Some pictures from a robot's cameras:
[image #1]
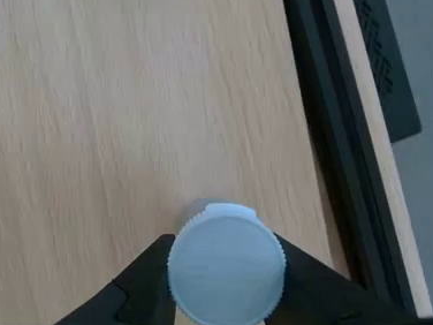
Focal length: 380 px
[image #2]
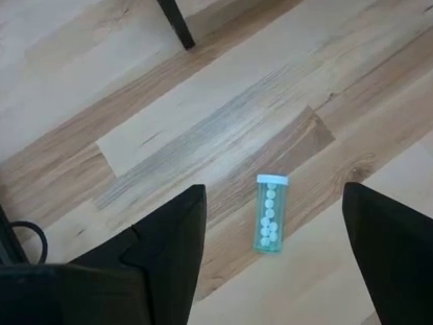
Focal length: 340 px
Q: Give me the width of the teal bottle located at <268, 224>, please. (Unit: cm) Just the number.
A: 2.6
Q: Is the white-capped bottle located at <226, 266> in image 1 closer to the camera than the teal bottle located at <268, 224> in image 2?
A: Yes.
